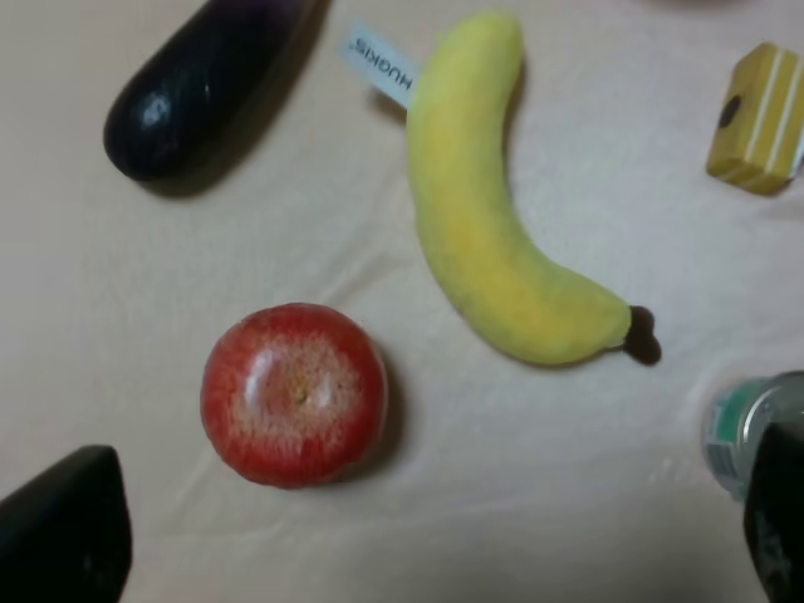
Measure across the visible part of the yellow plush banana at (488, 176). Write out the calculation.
Physical span ≈ 14.9 cm
Edges: (434, 56), (572, 360)
Span in the image = √((572 − 434)² + (360 − 56)²) = 334 px
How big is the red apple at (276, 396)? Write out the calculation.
Physical span ≈ 7.0 cm
Edges: (201, 396), (386, 396)
Span in the image = 386 − 201 = 185 px
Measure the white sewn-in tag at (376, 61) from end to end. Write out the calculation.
Physical span ≈ 3.6 cm
Edges: (348, 39), (412, 89)
Span in the image = √((412 − 348)² + (89 − 39)²) = 81 px
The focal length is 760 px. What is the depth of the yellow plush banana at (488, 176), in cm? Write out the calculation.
Depth = focal length × physical span ÷ span in the image = 760 × 14.9 ÷ 334 = 33.9 cm
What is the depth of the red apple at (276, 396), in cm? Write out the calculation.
Depth = focal length × physical span ÷ span in the image = 760 × 7.0 ÷ 185 = 28.8 cm
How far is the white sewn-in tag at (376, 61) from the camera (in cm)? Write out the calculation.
Depth = focal length × physical span ÷ span in the image = 760 × 3.6 ÷ 81 = 33.8 cm
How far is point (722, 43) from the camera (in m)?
0.404
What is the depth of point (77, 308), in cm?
34.2
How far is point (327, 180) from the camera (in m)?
0.365
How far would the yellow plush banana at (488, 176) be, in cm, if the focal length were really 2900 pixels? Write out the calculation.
Depth = focal length × physical span ÷ span in the image = 2900 × 14.9 ÷ 334 = 129.4 cm
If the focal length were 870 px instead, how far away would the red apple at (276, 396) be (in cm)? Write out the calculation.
Depth = focal length × physical span ÷ span in the image = 870 × 7.0 ÷ 185 = 32.9 cm
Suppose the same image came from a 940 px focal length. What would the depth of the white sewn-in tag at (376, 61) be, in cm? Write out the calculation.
Depth = focal length × physical span ÷ span in the image = 940 × 3.6 ÷ 81 = 41.8 cm
